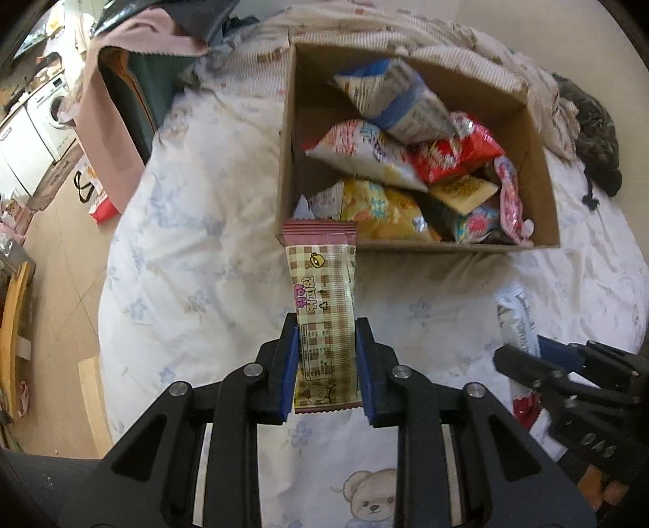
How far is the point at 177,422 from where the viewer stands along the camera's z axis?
4.8 cm

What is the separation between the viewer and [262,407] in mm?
63

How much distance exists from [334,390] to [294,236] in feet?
0.262

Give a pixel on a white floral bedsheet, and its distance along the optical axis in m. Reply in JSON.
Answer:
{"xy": [194, 252], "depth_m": 0.228}

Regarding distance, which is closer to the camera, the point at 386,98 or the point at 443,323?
the point at 386,98

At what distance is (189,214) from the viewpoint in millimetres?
253

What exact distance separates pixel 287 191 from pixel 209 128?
0.305 meters

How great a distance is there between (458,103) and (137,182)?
63.7cm

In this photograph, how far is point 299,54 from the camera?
17.3 cm

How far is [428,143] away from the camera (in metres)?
0.206

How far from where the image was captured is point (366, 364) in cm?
8.1

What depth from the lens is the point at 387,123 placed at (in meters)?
0.197

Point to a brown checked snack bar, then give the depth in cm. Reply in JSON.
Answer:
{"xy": [322, 308], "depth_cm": 12.0}

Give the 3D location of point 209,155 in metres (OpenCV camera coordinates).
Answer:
(-0.170, -0.151, 0.311)

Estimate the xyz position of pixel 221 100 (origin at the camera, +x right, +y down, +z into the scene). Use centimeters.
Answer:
(-21.0, -31.8, 39.3)

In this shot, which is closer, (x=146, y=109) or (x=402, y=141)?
(x=402, y=141)

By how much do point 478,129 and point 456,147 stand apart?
0.105 ft

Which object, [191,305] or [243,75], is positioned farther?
[243,75]

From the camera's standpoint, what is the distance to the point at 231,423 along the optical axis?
5.2 cm

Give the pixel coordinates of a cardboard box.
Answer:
(405, 245)
